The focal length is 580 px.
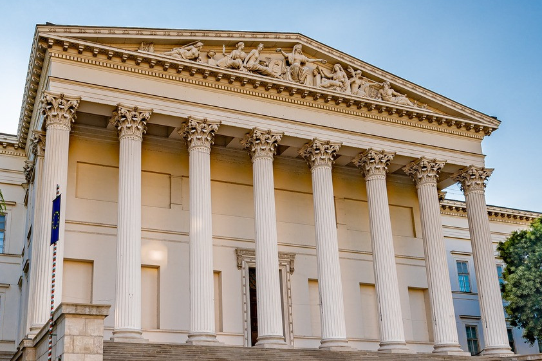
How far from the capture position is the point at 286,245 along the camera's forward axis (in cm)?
3006

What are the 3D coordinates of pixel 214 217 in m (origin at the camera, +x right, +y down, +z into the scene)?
(-2.93, 1.91, 29.02)

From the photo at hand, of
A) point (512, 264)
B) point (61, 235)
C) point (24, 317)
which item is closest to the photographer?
point (61, 235)

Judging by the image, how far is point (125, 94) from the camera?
2492cm

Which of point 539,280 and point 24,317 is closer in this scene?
point 24,317

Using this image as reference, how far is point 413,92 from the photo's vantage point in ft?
108

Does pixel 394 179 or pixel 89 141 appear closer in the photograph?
pixel 89 141

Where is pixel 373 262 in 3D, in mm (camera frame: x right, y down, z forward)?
(5064, 4402, 31364)

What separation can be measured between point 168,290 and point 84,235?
4.66m

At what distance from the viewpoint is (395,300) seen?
27055 millimetres

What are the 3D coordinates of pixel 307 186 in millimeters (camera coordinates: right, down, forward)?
(1716, 427, 32144)

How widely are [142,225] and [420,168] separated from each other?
14.3 m

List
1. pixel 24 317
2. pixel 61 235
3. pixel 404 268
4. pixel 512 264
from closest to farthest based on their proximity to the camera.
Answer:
pixel 61 235 < pixel 24 317 < pixel 404 268 < pixel 512 264

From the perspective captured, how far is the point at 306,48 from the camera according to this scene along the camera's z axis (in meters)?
30.9

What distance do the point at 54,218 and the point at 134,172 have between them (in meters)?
5.53

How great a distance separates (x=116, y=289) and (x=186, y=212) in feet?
24.8

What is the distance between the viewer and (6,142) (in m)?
31.0

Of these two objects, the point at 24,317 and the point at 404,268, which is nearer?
the point at 24,317

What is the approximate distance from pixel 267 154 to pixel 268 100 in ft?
9.66

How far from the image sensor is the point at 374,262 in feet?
93.0

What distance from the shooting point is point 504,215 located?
151ft

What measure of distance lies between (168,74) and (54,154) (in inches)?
265

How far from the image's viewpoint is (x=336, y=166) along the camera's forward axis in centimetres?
3294
